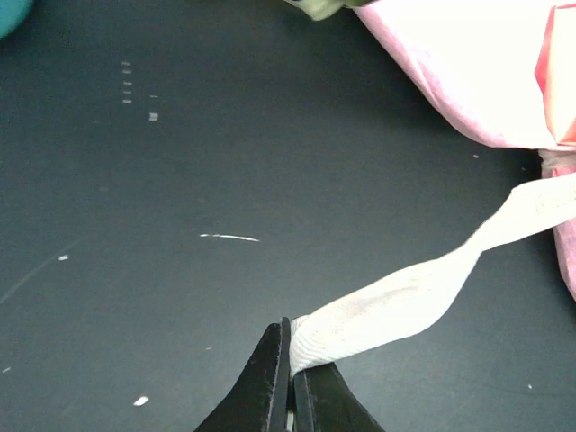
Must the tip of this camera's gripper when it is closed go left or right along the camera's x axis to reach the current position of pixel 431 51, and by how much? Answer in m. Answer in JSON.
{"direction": "right", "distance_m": 0.090}

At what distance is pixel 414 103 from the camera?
282 millimetres

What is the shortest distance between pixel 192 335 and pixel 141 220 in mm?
89

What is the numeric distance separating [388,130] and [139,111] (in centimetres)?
18.6

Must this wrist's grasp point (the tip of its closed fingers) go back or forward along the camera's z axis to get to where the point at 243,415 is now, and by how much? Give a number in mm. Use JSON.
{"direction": "back", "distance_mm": 44}

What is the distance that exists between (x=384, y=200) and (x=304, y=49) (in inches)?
5.17

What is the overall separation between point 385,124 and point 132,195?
0.197 m

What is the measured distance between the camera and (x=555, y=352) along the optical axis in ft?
1.001

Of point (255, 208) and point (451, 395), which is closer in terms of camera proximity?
point (255, 208)

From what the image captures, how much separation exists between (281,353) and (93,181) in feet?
0.731

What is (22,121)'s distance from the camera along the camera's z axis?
235mm

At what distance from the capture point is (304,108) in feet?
0.878

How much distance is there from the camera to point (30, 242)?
0.235 metres

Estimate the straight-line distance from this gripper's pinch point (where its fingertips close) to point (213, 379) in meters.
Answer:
0.189

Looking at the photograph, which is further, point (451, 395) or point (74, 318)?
point (451, 395)

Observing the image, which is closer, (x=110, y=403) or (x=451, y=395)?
(x=110, y=403)

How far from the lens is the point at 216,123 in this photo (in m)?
0.256

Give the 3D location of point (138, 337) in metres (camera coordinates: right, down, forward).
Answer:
(-0.106, 0.084, 0.247)

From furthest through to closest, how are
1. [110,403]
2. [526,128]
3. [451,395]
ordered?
[451,395], [110,403], [526,128]

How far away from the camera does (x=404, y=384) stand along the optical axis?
0.281 meters

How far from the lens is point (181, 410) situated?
25.2 cm

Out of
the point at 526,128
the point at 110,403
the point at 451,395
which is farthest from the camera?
the point at 451,395

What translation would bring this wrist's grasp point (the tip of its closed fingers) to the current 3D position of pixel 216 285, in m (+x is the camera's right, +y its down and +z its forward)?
(-0.053, 0.015, 0.160)

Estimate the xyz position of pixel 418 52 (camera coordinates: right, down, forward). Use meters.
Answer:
(0.084, -0.108, 0.227)

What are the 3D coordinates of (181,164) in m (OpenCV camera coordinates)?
(-0.077, -0.039, 0.252)

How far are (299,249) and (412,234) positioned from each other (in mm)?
92

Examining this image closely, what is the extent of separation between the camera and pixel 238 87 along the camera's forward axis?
259 millimetres
